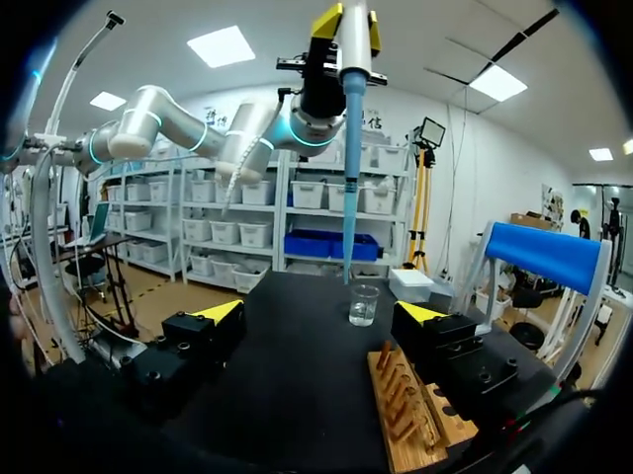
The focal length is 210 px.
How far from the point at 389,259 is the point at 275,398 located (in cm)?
185.0

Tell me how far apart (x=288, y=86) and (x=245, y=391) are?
292.4cm

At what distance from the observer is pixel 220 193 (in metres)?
1.959

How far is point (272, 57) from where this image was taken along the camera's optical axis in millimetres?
1671

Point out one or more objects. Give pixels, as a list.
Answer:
- pipette (352, 39)
- beaker (362, 305)

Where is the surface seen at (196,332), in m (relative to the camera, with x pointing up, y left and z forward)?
(-0.041, 0.050, 0.066)

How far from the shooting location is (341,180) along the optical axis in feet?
7.232

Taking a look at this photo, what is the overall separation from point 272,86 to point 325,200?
180.5 cm

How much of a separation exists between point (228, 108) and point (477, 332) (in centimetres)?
315.9

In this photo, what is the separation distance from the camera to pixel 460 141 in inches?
85.94

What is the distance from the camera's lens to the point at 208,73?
179.6 centimetres

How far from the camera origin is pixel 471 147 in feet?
7.165

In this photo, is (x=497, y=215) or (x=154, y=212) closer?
(x=497, y=215)

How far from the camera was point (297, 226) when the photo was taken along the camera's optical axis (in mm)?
2438

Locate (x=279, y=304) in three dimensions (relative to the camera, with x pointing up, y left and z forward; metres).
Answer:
(-0.194, 0.109, 0.517)

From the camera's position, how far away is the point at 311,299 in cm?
56.6

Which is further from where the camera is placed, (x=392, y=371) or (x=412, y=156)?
(x=412, y=156)

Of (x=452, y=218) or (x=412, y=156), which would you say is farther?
(x=452, y=218)
